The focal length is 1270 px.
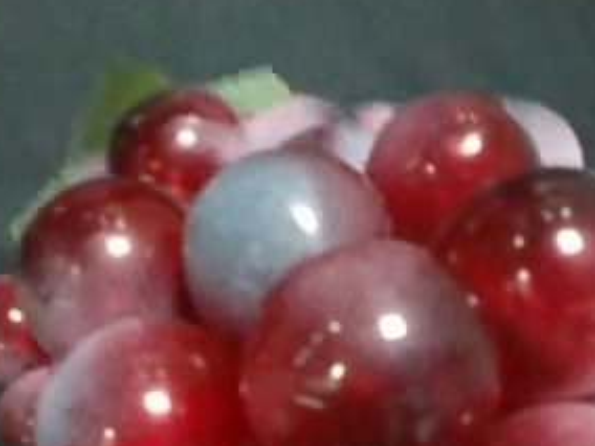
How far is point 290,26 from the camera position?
42.4 cm

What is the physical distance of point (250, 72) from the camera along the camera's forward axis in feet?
1.378

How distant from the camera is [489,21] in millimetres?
435

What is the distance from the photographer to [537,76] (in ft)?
1.428

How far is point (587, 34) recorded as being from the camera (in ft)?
1.443

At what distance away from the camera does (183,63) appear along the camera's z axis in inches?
16.40

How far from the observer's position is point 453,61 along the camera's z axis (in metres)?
0.432

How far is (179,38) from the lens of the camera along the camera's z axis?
16.43 inches
